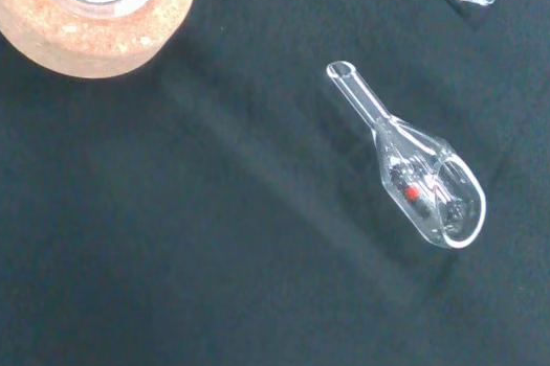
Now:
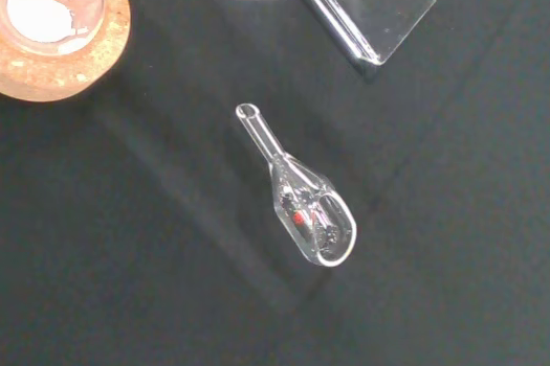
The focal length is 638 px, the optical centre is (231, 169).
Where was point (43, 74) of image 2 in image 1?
[101, 40]
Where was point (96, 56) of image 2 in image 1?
[161, 14]
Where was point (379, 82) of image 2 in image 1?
[488, 25]
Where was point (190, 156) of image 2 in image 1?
[277, 129]
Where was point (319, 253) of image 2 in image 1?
[444, 233]
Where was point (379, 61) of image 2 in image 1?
[487, 0]
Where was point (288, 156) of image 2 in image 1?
[395, 119]
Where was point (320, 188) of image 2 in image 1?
[438, 154]
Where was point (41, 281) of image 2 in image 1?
[120, 289]
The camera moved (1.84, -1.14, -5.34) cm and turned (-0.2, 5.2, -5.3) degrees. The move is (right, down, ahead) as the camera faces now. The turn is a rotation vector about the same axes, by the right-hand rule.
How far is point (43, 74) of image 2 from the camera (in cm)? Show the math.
Match in image 1: (101, 40)
Lens distortion: small
Without the rotation = (101, 40) rotated by (0.2, -5.2, 5.3) degrees = (52, 20)
Parallax in y = 20 − 74 = -54 px
Pixels from centre = 20 − 169 = -149 px
Depth = (focal length × move down − pixels from centre × move ahead) ÷ parallax = (638 × (-1.14) − (-149) × (-5.34)) ÷ (-54) = (-727.32 − 795.66) ÷ (-54) = -1522.98 ÷ (-54) = 28.2 cm
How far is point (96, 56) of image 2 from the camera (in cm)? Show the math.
Match in image 1: (161, 14)
Lens distortion: small
Without the rotation = (161, 14) rotated by (0.2, -5.2, 5.3) degrees = (117, 1)
Parallax in y = 1 − 56 = -55 px
Pixels from centre = 1 − 169 = -168 px
Depth = (focal length × move down − pixels from centre × move ahead) ÷ parallax = (638 × (-1.14) − (-168) × (-5.34)) ÷ (-55) = (-727.32 − 897.12) ÷ (-55) = -1624.44 ÷ (-55) = 29.5 cm
